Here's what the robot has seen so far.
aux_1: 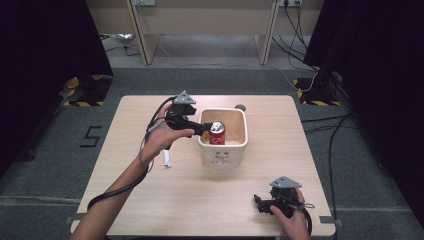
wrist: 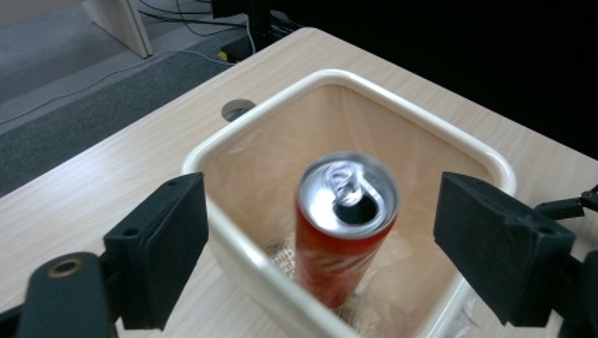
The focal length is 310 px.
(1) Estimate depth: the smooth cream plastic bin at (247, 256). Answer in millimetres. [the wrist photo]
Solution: 144
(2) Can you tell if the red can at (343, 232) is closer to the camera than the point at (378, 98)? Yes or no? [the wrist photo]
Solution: Yes.
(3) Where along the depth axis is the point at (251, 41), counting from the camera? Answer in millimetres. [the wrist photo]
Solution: 1575
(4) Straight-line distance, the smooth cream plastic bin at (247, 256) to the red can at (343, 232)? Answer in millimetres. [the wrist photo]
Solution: 48
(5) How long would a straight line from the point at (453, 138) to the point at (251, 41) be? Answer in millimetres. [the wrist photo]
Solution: 1550
